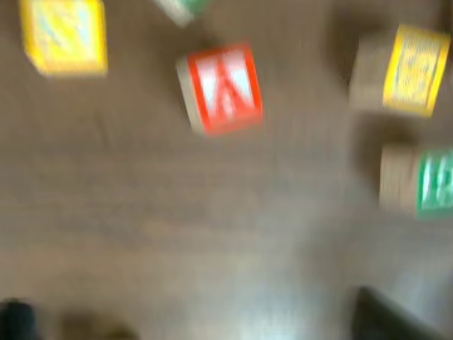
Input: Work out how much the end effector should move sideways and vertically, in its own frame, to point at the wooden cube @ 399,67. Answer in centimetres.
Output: right 10.7 cm; up 3.3 cm
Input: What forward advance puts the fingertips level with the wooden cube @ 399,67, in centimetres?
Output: 12.8 cm
